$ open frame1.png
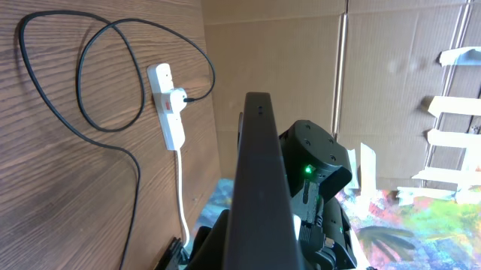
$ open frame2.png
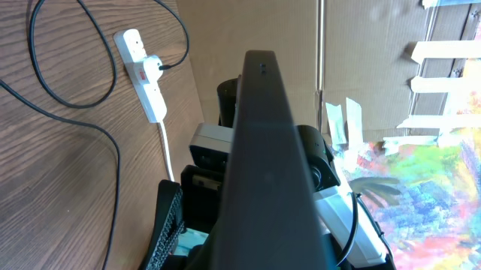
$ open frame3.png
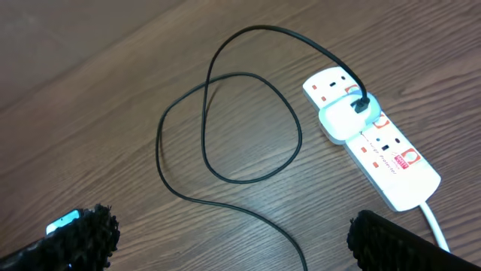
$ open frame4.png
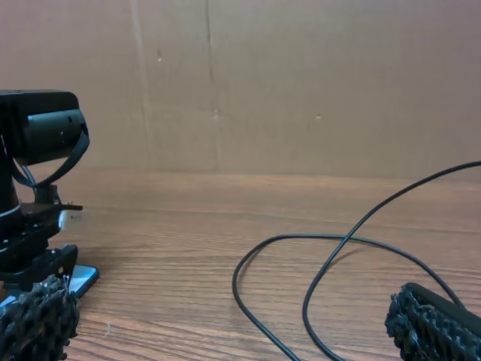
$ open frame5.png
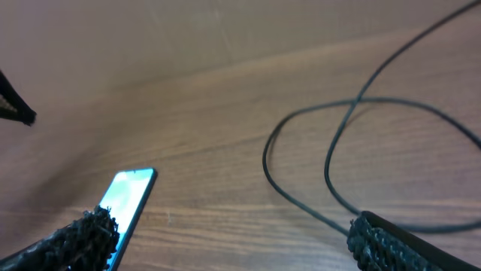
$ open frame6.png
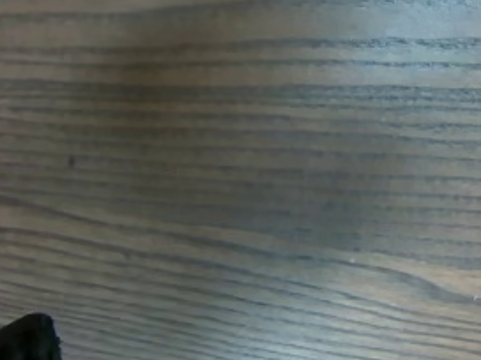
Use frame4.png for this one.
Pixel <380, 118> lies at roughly 55.9 cm from the camera.
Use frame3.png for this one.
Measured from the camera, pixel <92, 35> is 49.5 cm away.
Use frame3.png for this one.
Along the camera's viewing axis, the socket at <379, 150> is 30.0 cm out.
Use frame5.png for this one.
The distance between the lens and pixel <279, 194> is 27.8 cm.
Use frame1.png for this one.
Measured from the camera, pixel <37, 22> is 29.9 cm away.
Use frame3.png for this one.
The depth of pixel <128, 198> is 40.4 cm.
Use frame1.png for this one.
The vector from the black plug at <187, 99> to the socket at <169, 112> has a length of 5.7 cm.
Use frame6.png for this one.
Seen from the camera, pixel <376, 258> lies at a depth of 22.9 cm.
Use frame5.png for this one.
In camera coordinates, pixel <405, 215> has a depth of 22.1 cm.
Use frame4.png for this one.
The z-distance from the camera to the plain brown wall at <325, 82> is 55.5 cm.
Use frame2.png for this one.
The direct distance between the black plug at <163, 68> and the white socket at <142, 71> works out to 4.9 cm.
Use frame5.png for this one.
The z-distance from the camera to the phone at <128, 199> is 33.4 cm.
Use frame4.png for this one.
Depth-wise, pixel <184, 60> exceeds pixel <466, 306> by 27.5 cm.
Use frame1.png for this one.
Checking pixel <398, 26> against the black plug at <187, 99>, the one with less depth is the black plug at <187, 99>.
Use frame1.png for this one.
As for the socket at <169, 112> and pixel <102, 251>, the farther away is the socket at <169, 112>.
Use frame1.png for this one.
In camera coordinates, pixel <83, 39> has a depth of 36.2 cm.
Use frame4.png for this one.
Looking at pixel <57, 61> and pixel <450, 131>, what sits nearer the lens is pixel <450, 131>.
